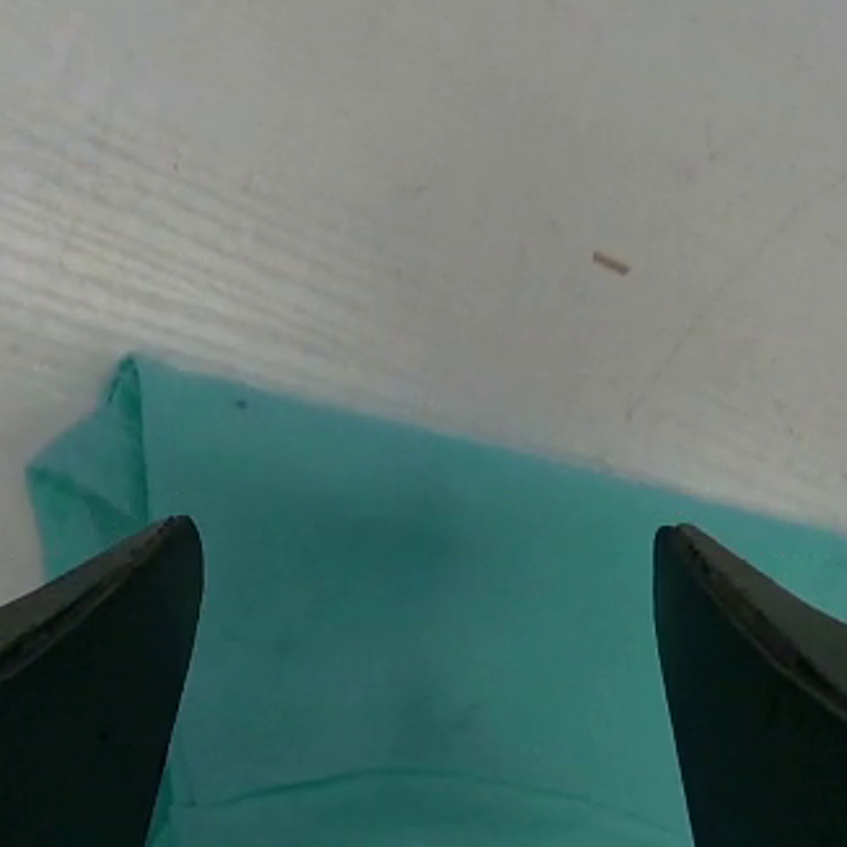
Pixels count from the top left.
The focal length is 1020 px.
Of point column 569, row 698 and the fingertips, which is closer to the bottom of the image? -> Point column 569, row 698.
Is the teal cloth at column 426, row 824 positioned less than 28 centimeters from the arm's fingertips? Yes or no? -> Yes.
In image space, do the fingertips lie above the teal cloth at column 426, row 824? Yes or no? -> Yes.
